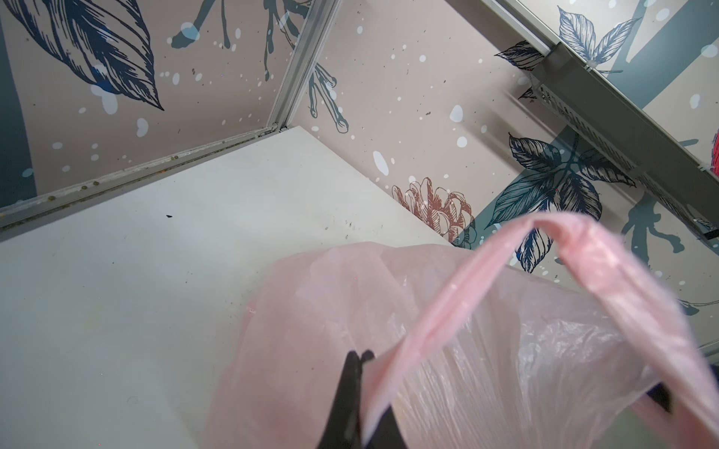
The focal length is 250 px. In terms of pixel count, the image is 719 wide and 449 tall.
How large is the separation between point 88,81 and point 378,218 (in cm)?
45.8

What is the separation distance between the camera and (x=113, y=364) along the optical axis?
0.190m

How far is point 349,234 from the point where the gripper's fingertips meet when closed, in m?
0.366

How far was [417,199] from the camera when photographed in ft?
2.221

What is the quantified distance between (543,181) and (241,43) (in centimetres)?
67.6

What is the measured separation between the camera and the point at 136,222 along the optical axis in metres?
0.267

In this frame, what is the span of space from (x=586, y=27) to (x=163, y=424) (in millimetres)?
787

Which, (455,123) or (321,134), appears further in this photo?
(321,134)

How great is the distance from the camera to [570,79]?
1.213ft

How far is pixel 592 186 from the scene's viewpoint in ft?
1.879

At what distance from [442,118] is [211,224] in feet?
1.693

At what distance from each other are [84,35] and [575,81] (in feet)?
1.926

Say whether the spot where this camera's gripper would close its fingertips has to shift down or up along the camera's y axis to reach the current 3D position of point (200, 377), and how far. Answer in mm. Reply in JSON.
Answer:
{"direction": "down", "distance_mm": 74}

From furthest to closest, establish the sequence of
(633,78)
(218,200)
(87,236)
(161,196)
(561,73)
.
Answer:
(633,78), (561,73), (218,200), (161,196), (87,236)

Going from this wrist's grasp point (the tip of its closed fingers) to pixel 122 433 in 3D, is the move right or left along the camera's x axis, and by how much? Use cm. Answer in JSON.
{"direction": "left", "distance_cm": 16.0}

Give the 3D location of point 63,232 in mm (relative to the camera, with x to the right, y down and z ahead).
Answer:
(-264, 11, 227)

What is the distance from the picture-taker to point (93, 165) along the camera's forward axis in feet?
1.018

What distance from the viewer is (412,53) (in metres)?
0.543

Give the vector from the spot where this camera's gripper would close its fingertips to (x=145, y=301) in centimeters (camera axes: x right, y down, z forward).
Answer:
(-19.1, 1.8, 13.1)

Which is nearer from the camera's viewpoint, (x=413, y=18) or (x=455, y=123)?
(x=413, y=18)

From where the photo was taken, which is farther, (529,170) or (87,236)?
(529,170)

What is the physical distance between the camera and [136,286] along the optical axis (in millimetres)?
230

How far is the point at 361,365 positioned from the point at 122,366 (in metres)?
0.217

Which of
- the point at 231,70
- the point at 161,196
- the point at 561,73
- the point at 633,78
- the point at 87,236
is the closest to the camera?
the point at 87,236

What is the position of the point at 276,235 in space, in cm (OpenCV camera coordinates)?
(-11.7, 2.1, 36.4)

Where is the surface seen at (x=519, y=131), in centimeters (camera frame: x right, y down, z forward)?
(36.0, -18.4, 56.0)

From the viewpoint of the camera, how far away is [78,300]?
0.664 feet
